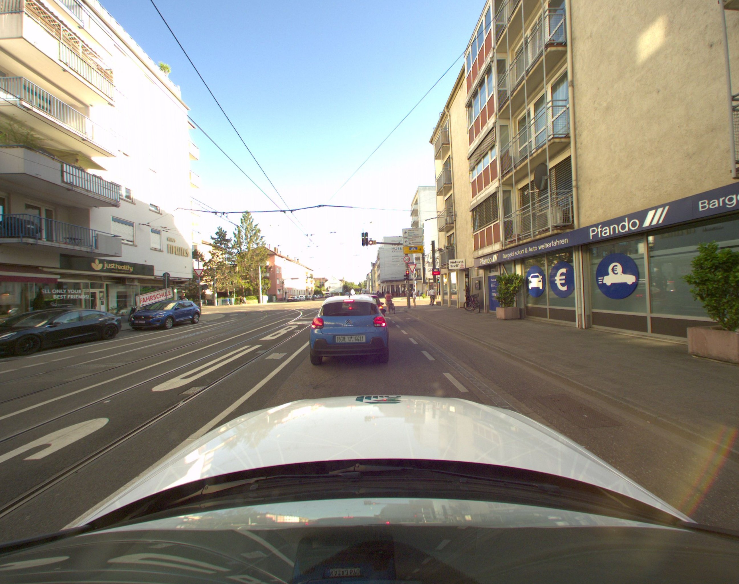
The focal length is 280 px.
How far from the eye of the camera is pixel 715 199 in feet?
15.5

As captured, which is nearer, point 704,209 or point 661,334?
point 704,209

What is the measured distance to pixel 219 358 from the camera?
22.4ft

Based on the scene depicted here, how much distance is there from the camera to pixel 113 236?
657 inches

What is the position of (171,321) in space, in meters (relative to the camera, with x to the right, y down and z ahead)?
(-11.40, 1.70, 15.53)

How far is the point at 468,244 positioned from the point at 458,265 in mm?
1474

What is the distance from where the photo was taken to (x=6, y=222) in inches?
444

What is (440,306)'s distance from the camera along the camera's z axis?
22077mm

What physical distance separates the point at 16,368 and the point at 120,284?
45.0 feet

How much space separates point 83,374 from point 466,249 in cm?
1704

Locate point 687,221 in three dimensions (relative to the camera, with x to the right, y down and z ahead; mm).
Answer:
(6091, -1332, 5382)

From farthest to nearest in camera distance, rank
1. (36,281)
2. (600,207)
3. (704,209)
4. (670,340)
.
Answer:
1. (36,281)
2. (600,207)
3. (670,340)
4. (704,209)

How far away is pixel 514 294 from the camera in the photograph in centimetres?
1130

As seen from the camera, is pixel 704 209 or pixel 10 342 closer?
pixel 704 209

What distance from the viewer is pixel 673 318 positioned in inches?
233

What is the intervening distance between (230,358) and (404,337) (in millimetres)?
5231

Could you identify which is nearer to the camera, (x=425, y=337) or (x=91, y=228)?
(x=425, y=337)

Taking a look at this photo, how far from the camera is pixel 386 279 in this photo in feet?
243

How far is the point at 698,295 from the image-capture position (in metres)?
4.71

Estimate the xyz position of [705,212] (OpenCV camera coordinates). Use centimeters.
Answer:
(582, -136, 487)

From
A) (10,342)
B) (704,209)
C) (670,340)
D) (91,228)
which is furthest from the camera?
(91,228)

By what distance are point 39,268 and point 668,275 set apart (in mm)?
23027

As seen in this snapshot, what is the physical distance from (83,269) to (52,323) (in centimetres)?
681
